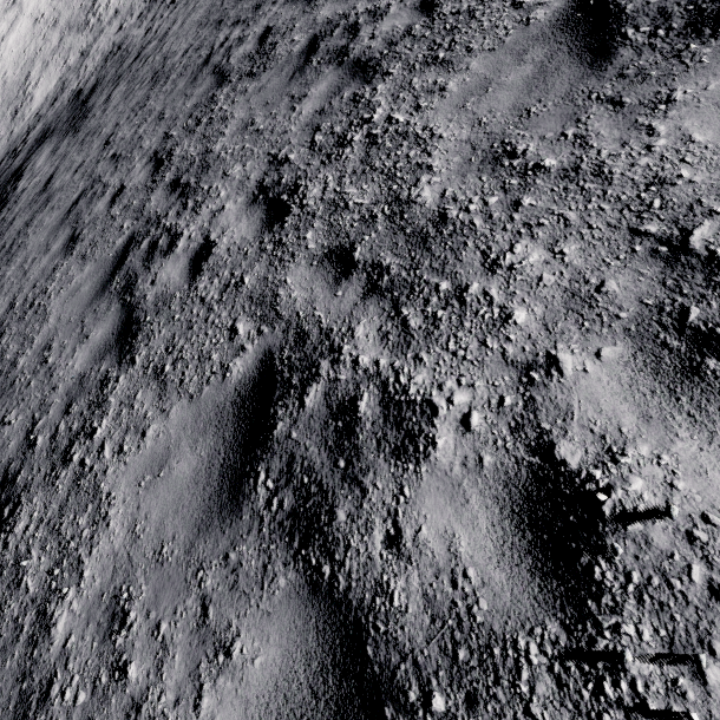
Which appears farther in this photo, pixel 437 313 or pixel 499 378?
pixel 437 313

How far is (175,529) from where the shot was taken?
8.32ft

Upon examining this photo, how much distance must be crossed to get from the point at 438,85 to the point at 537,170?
5.76ft

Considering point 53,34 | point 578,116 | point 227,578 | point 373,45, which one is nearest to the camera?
point 227,578

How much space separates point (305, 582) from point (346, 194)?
3098 millimetres

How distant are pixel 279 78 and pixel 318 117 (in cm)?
198

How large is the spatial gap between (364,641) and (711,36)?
4.12 m

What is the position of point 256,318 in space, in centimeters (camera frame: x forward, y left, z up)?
(323, 88, 36)

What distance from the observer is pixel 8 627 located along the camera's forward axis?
2810 mm

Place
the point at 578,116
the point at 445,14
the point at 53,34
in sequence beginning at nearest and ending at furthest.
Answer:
the point at 578,116, the point at 445,14, the point at 53,34

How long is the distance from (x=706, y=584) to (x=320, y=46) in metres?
7.06

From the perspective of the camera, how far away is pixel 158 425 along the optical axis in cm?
315

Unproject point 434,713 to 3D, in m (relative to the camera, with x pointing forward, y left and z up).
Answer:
(1.49, -0.30, -1.41)

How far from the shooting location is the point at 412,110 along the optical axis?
365 cm

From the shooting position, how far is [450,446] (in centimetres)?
197

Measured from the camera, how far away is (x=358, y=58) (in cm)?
476

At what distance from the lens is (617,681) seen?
1.31 meters

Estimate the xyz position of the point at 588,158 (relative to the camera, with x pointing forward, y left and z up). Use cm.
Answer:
(245, -146, 129)

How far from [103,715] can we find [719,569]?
3.14 meters

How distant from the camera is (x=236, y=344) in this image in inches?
125

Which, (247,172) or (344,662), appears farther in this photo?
(247,172)

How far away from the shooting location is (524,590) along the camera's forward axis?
60.9 inches

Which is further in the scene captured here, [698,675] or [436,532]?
[436,532]
